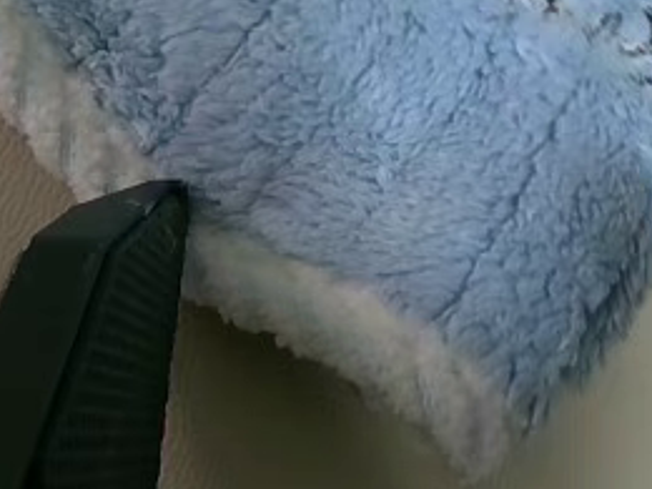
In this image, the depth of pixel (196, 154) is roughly 10.0 cm.
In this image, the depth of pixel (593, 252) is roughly 10.5 cm.
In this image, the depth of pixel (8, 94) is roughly 10.0 cm.
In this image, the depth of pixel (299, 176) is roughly 10.1 cm.
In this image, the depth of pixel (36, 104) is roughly 10.0 cm.
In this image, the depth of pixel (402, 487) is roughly 10.8 cm.
